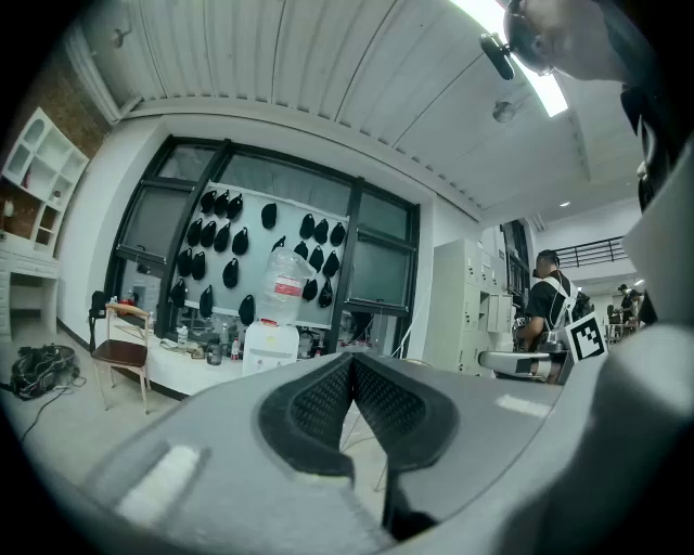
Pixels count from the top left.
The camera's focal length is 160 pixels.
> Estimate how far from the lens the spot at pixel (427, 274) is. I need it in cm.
I'd estimate 176.4 centimeters.
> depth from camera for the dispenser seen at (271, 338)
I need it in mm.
808 millimeters or so.
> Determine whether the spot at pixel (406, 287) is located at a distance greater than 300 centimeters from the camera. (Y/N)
N
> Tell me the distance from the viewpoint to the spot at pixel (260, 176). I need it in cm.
It's 152.2 centimeters away.
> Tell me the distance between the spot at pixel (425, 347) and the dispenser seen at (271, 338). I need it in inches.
Around 59.8 inches.
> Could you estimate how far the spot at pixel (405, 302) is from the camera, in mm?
Estimated at 1911 millimeters.
